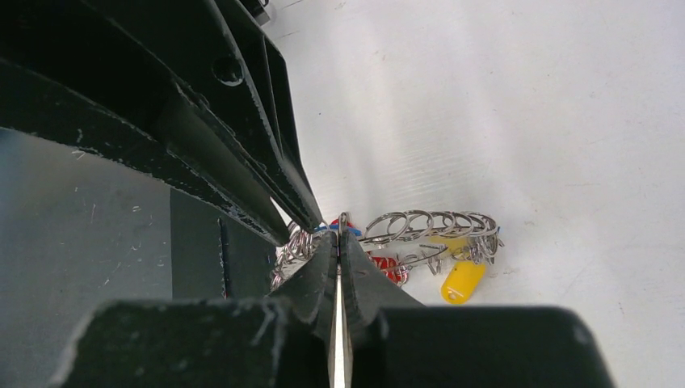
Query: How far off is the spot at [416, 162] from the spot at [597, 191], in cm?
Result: 14.5
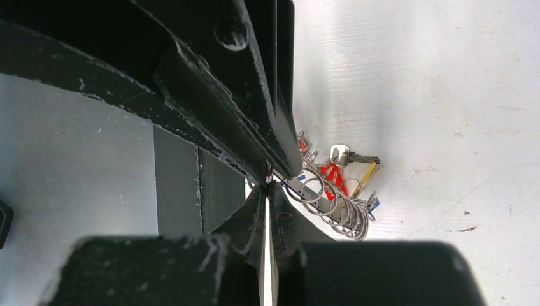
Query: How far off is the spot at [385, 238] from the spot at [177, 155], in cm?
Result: 26.9
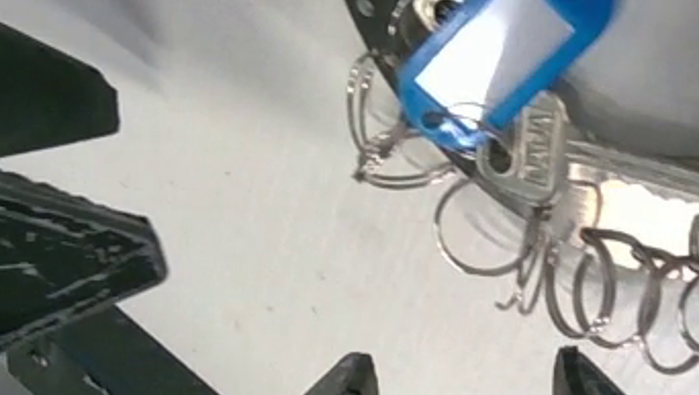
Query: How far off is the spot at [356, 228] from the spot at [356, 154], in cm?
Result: 2.2
